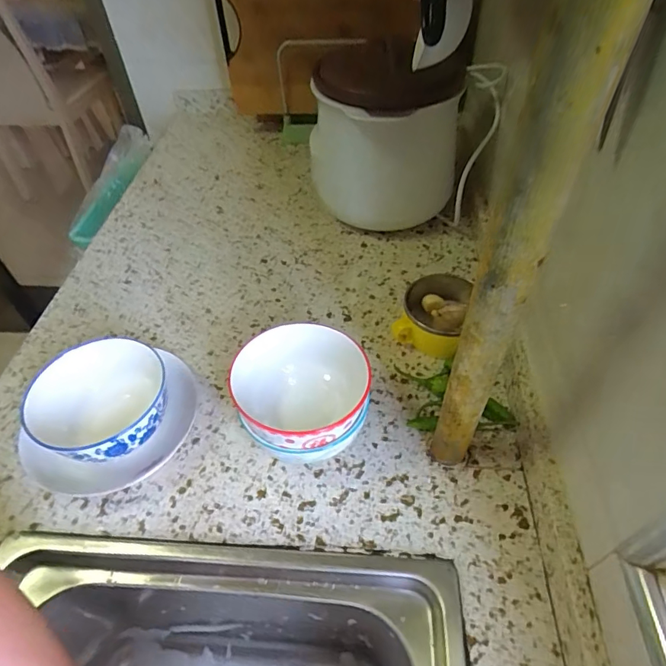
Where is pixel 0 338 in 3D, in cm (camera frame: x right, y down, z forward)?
(-116.8, 1.8, 162.2)

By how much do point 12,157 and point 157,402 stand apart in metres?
2.441

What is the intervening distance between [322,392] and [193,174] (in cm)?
54.7

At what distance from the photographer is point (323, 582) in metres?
0.391

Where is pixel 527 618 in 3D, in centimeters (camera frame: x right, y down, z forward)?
(15.2, 22.3, 36.1)

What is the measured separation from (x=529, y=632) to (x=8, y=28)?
2.325m

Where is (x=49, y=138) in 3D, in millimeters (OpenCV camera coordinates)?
(-1397, -956, 2273)

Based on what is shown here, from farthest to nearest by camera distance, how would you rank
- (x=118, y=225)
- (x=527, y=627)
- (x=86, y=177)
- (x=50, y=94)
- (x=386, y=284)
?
(x=86, y=177) → (x=50, y=94) → (x=118, y=225) → (x=386, y=284) → (x=527, y=627)

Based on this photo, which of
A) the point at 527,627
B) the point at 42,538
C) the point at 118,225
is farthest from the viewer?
the point at 118,225

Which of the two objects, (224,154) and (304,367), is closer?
(304,367)

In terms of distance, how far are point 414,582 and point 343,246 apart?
0.450 m

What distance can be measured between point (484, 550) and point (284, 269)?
42.5 centimetres

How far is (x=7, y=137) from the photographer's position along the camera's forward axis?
2.125m

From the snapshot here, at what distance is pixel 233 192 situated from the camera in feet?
2.559

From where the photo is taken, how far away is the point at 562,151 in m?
0.190

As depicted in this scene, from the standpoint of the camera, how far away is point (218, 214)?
29.23 inches

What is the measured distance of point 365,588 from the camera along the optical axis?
38.7 centimetres

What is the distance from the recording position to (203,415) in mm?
496

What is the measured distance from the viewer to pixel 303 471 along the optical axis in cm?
45.0

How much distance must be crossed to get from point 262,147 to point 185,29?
0.838 ft

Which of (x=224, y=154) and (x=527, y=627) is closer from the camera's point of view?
(x=527, y=627)

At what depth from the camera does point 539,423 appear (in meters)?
0.426

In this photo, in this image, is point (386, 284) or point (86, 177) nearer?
point (386, 284)
